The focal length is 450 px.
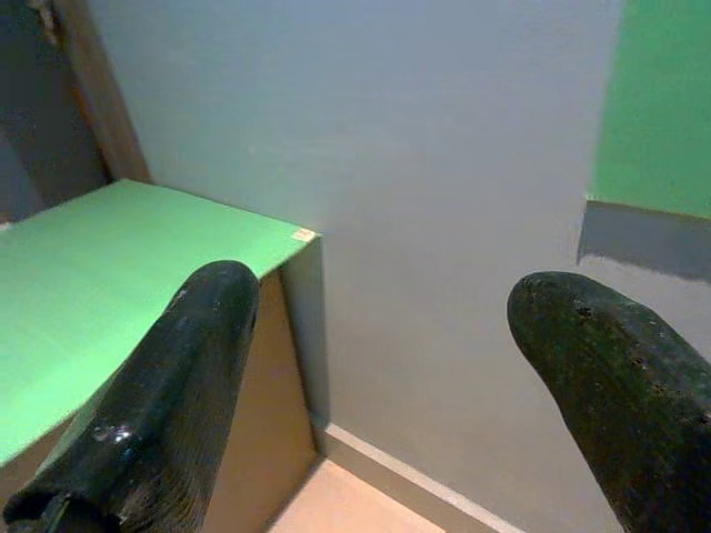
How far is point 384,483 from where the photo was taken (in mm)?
799

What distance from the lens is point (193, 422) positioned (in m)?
0.065

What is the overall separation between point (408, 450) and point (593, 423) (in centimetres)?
72.1

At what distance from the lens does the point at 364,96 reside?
0.437 metres

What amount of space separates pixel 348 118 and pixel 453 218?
0.148 meters

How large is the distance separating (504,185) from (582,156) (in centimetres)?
6.9

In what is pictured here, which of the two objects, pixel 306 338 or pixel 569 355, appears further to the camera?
pixel 306 338

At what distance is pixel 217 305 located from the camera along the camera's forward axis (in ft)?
0.261

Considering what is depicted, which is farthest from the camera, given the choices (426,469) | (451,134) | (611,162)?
(426,469)

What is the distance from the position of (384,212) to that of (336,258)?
0.118 metres

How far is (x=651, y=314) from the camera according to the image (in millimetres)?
74

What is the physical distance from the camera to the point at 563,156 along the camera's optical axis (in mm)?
352

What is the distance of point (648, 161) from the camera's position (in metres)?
0.311

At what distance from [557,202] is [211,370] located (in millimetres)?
363

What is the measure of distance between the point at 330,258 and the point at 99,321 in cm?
27.4

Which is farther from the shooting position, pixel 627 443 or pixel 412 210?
pixel 412 210

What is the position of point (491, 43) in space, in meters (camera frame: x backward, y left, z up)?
(-0.344, -0.104, 0.166)

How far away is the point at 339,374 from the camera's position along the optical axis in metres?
0.745

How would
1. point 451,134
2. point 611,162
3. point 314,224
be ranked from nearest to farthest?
1. point 611,162
2. point 451,134
3. point 314,224

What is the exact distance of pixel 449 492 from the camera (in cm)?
72.1

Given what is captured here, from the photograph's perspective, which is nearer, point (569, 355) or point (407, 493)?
point (569, 355)

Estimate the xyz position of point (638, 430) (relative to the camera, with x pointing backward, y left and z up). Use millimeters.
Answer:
(-66, -41, -25)

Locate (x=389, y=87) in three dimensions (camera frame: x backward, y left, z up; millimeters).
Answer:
(-417, -32, 160)
